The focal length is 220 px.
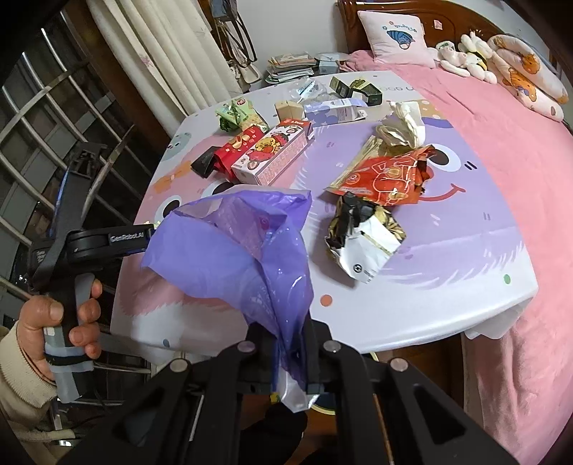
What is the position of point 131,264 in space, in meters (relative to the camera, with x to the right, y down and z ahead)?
(-0.277, 0.034, 0.320)

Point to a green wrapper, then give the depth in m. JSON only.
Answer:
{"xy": [233, 114], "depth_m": 0.374}

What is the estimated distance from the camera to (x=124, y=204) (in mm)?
570

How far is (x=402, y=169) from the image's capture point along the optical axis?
216 mm

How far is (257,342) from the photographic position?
0.262 ft

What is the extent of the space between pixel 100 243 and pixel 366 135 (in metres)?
0.376

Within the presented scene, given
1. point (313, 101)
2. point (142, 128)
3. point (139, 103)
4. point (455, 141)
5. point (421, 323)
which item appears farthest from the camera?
point (142, 128)

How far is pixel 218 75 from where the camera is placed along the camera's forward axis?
2.126 feet

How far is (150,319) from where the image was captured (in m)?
0.260

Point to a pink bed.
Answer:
(519, 178)

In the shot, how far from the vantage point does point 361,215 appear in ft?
0.620

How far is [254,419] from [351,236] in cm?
89.5

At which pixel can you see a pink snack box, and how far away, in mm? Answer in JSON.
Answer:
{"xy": [271, 153], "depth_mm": 282}

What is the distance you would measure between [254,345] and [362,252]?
0.141 metres

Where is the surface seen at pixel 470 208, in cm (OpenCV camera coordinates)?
(23.9, -4.9, 20.9)

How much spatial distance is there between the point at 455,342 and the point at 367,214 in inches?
24.77

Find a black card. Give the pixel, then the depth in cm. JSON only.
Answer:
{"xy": [203, 165], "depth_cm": 35.6}

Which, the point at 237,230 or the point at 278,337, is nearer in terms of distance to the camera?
the point at 278,337

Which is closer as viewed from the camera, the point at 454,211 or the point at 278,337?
the point at 278,337

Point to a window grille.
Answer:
[36,125]

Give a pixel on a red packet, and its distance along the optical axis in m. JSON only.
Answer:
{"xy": [236, 146], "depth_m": 0.302}

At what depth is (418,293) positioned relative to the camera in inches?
7.51

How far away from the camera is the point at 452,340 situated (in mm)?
510
